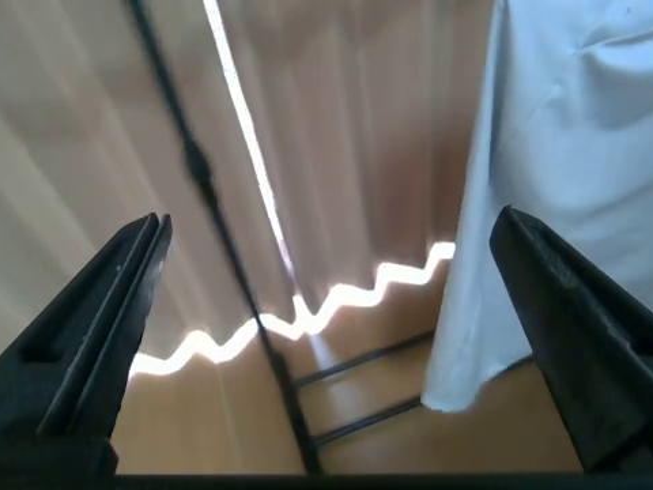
Find the distance between pixel (203,259) and the camera.
Answer: The camera sees pixel (203,259) at a depth of 104.8cm.
Looking from the camera, how much further away is pixel (518,248) than pixel (587,395)?
Answer: The range offset of pixel (518,248) beyond pixel (587,395) is 3.4cm.
Find the distance between pixel (384,428) and the camera.
Answer: The camera sees pixel (384,428) at a depth of 105.0cm.
